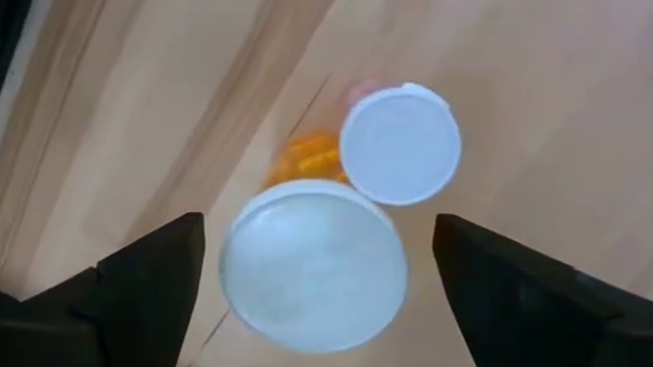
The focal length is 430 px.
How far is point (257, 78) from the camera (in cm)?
15.8
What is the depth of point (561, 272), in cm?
7.3
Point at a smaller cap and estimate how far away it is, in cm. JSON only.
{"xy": [399, 143], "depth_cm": 11.6}
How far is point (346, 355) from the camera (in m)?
0.189
